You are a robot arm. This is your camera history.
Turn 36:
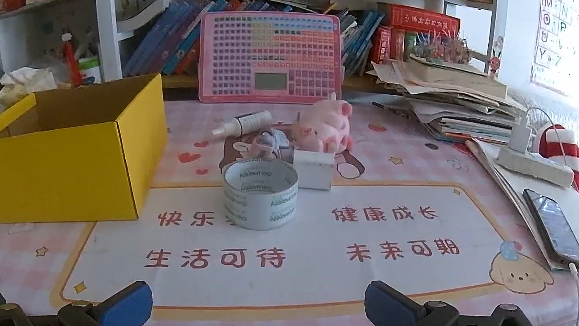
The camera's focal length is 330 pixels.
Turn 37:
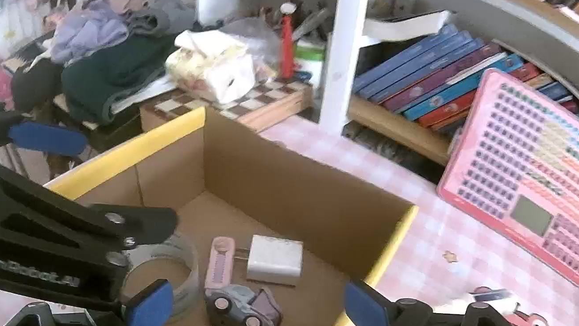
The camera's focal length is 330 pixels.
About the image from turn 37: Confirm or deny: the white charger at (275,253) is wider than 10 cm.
no
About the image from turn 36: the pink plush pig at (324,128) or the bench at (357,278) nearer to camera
the bench
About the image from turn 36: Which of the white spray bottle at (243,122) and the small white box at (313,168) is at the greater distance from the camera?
the white spray bottle
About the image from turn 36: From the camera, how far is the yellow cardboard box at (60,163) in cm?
about 30.6 cm
